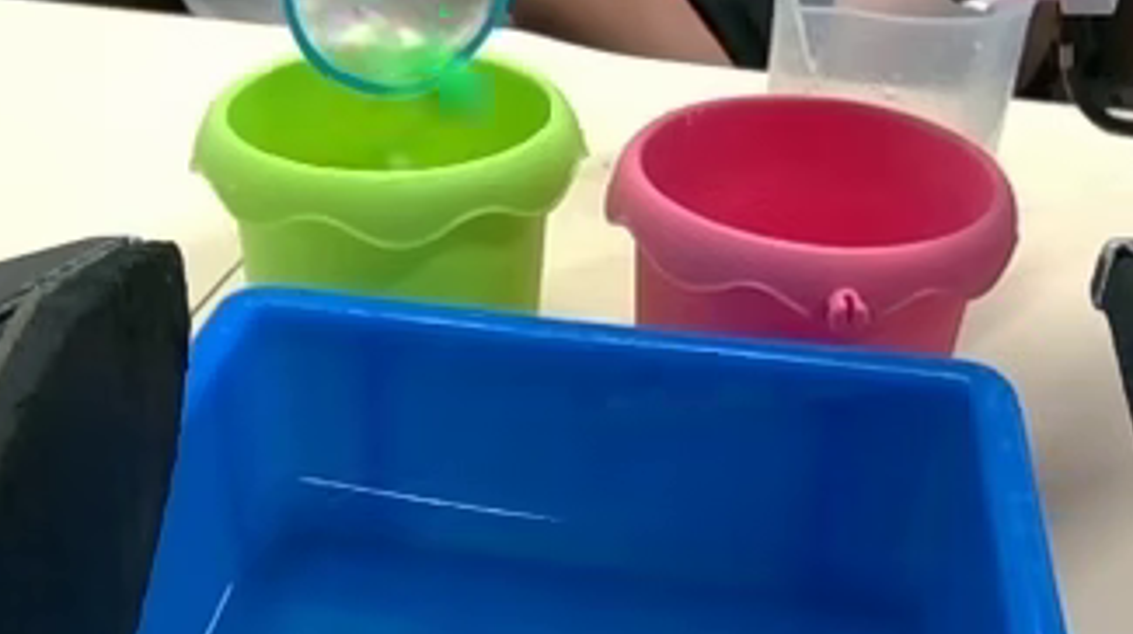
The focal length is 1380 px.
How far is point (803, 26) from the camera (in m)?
0.410
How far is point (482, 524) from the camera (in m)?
0.351
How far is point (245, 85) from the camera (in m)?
0.412
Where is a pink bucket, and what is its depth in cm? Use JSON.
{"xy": [841, 221], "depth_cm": 40.8}
